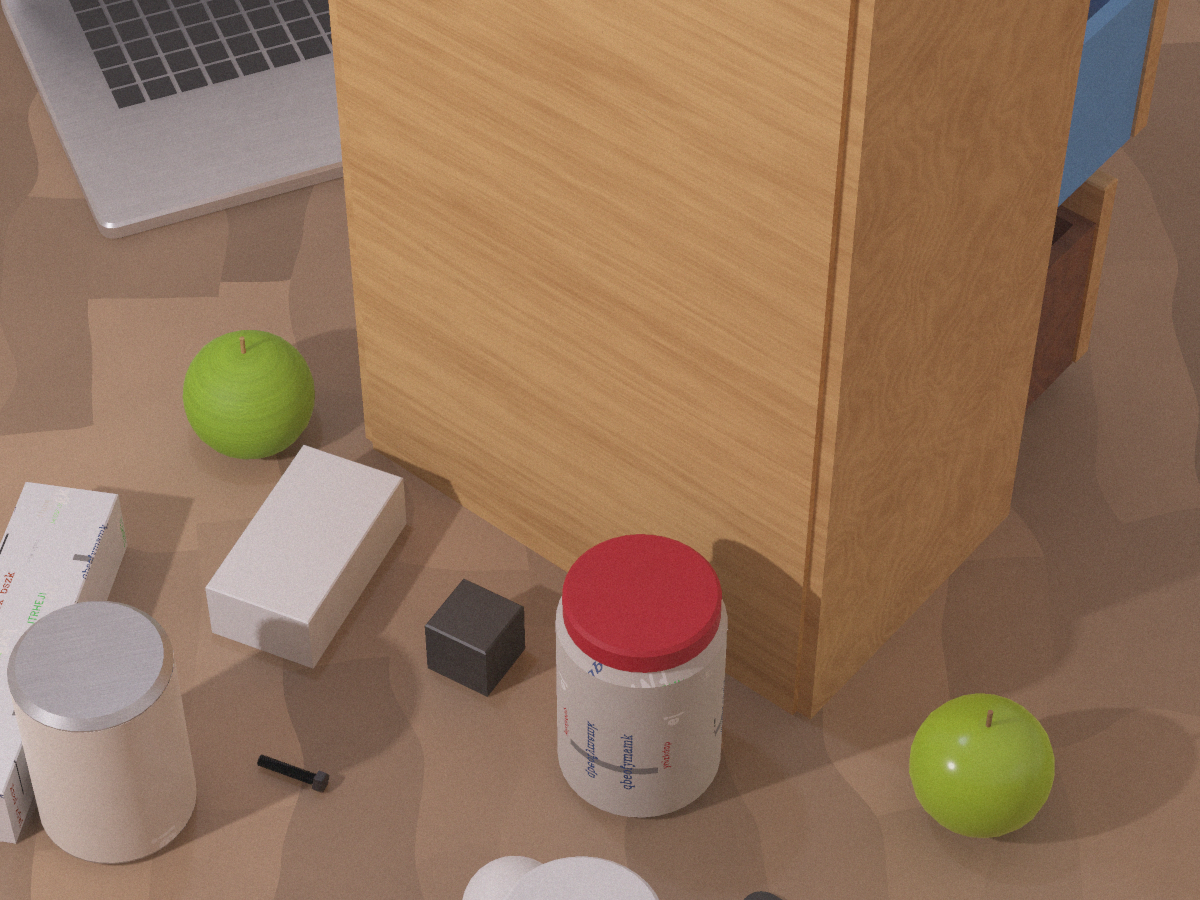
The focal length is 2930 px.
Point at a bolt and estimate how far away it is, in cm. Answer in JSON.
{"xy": [295, 772], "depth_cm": 139.3}
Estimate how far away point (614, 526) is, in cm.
142.9
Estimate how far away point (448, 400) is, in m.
1.462
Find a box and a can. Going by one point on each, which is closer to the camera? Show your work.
Box: pixel (307, 556), depth: about 144.4 cm
Can: pixel (103, 731), depth: about 128.8 cm
Compare the depths: 128.8 < 144.4
Answer: can
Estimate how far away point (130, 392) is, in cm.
156.9
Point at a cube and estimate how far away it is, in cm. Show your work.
Position in the image: (475, 637)
Edges: (454, 680), (495, 594)
Size in the image = sqrt((495 - 454)^2 + (680 - 594)^2) = 95 px
Physical size: about 4.7 cm
Distance = focal length * physical size / size in the image = 2930 * 4.7 / 95 = 145.0 cm
